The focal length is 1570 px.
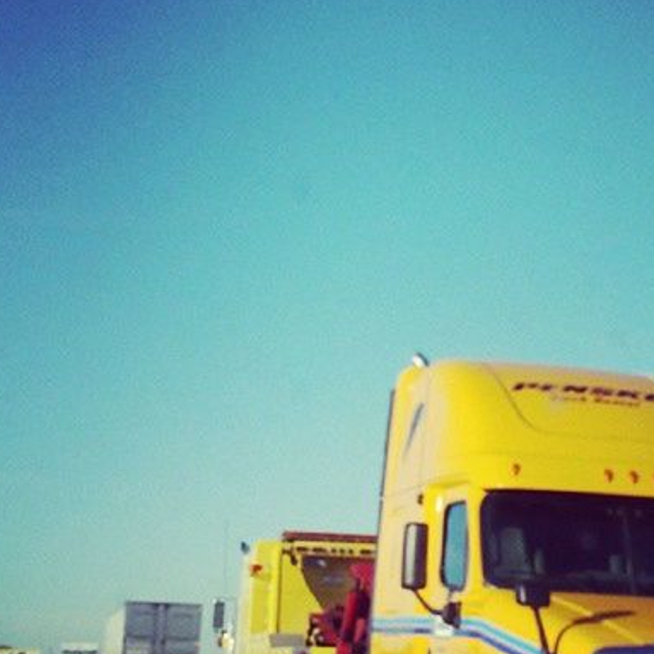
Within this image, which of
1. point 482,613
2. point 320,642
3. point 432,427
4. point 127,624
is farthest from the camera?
point 127,624

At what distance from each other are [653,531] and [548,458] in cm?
99

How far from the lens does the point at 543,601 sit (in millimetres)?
10848

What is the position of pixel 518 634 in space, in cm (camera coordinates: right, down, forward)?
(136, 219, 1110)

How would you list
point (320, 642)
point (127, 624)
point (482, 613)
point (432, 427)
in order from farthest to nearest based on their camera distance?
point (127, 624), point (320, 642), point (432, 427), point (482, 613)

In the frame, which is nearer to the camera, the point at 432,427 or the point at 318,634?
the point at 432,427

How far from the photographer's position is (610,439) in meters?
12.6

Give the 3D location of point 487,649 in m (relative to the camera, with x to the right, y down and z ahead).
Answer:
(1.18, 2.38, 11.49)

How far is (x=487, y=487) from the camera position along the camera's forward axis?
12.2 meters

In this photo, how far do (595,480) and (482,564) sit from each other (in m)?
1.12

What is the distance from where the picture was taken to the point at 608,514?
40.0 ft

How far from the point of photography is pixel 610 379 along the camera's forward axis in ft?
44.7

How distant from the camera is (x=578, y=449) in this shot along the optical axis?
1248 cm

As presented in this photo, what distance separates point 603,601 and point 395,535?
11.9 ft

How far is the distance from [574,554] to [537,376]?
1981 mm

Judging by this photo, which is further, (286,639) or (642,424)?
(286,639)

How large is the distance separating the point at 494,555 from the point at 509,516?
0.34 metres

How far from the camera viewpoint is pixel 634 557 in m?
12.0

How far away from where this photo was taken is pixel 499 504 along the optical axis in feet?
40.0

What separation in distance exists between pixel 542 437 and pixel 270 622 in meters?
10.9

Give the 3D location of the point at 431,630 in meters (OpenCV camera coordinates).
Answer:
(0.86, 2.50, 12.88)

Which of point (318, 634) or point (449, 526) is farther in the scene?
point (318, 634)

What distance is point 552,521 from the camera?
1216 cm
